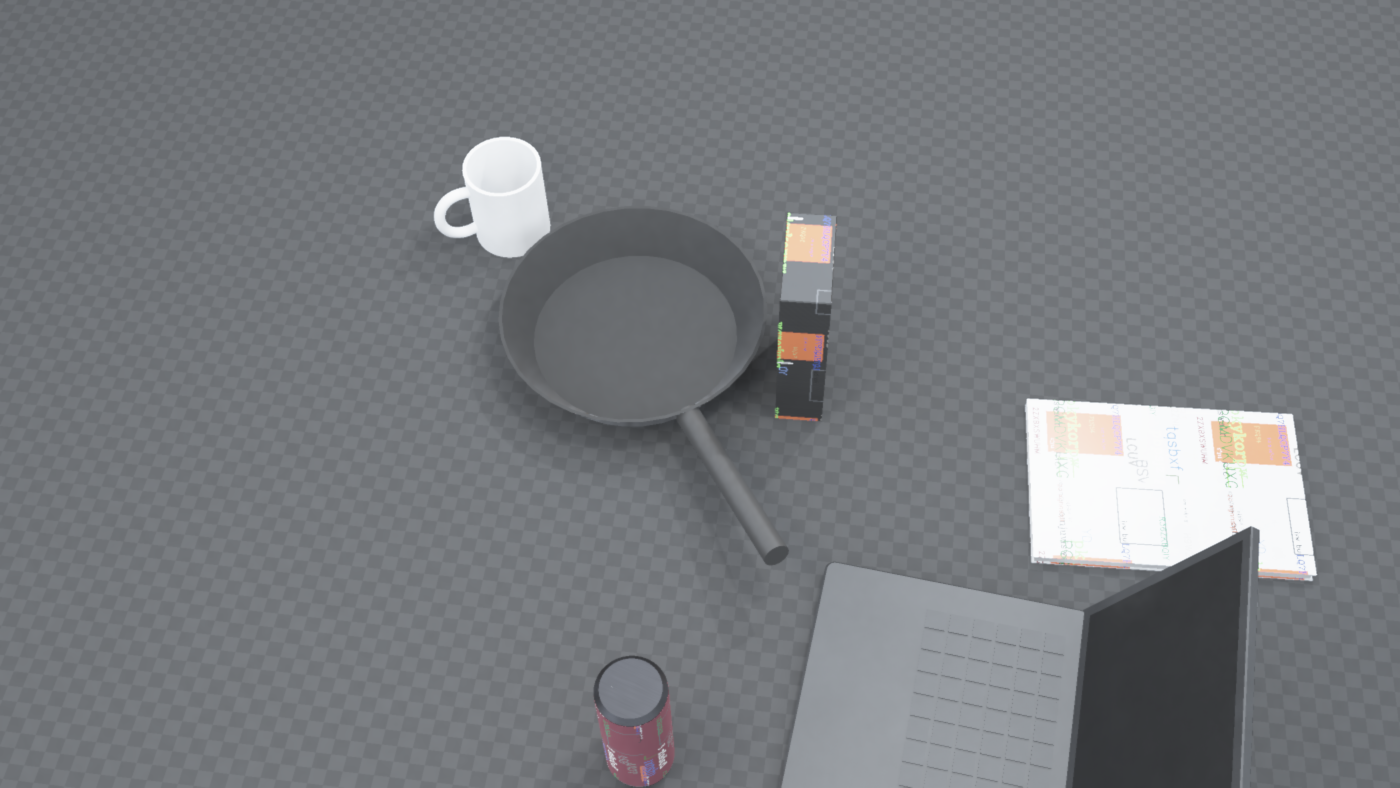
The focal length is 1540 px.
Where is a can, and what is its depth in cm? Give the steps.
Position in the image: (635, 720)
Endpoints: (599, 725), (670, 717)
Size in pixels = √((670 − 599)² + (725 − 717)²) = 71 px
True size ≈ 5.0 cm
Depth = focal length × true size ÷ size in pixels = 1540 × 5.0 ÷ 71 = 108.5 cm
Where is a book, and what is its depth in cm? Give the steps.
Position in the image: (1163, 486)
Endpoints: (1028, 481), (1304, 497)
Size in pixels = √((1304 − 1028)² + (497 − 481)²) = 276 px
True size ≈ 23.0 cm
Depth = focal length × true size ÷ size in pixels = 1540 × 23.0 ÷ 276 = 128.3 cm
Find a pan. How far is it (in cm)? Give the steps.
Position in the image: (642, 330)
Endpoints: (639, 425), (756, 269)
Size in pixels = √((756 − 639)² + (425 − 269)²) = 195 px
True size ≈ 18.1 cm
Depth = focal length × true size ÷ size in pixels = 1540 × 18.1 ÷ 195 = 142.9 cm
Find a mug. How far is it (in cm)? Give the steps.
Position in the image: (501, 213)
Endpoints: (482, 245), (523, 141)
Size in pixels = √((523 − 482)² + (245 − 141)²) = 112 px
True size ≈ 10.5 cm
Depth = focal length × true size ÷ size in pixels = 1540 × 10.5 ÷ 112 = 144.4 cm
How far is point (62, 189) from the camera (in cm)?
152.4
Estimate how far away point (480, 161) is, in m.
1.44
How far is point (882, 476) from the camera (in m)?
1.32
